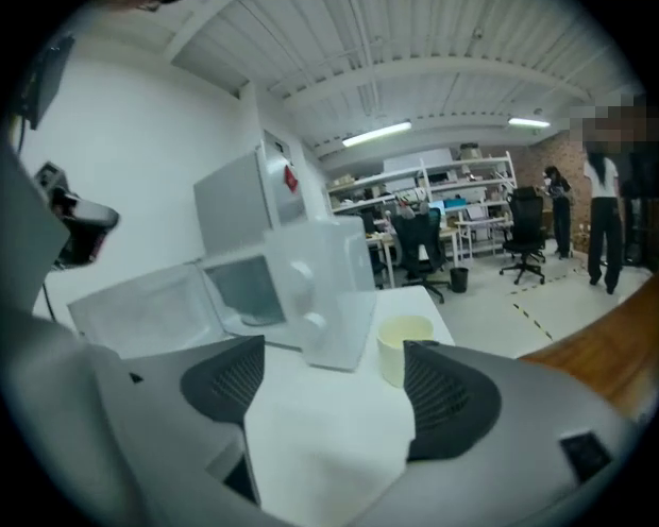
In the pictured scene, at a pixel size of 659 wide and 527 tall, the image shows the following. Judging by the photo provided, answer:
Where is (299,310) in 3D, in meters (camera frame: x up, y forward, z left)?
(-0.076, 0.249, 0.049)

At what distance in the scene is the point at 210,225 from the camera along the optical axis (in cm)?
80.8

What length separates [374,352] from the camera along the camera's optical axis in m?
0.29

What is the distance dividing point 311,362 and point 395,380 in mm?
153

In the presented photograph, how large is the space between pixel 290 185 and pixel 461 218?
2912mm

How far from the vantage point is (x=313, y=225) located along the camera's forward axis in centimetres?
20.7

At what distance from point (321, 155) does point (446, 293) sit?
3450 mm

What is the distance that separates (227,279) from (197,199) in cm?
73.2

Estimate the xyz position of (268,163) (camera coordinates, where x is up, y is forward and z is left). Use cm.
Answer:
(49.3, 68.8, 30.2)

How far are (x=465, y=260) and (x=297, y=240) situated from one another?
3.30 meters

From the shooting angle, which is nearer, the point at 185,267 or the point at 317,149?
the point at 185,267

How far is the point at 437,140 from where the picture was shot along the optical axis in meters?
2.44

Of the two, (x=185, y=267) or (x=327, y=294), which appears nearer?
(x=327, y=294)

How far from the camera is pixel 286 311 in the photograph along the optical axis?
26.4 centimetres

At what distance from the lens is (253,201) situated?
2.403 ft

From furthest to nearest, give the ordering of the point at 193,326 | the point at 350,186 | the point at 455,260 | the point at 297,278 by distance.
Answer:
the point at 350,186 > the point at 455,260 > the point at 193,326 > the point at 297,278

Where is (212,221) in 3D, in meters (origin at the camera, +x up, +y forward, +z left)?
(0.243, 0.801, 0.682)

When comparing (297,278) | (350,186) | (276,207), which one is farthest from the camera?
(350,186)

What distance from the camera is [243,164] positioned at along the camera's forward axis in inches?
27.38

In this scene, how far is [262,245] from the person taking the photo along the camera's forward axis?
296 millimetres

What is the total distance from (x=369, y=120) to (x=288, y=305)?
135.43 inches

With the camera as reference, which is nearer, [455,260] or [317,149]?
[455,260]

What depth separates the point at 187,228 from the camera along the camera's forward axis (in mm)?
810
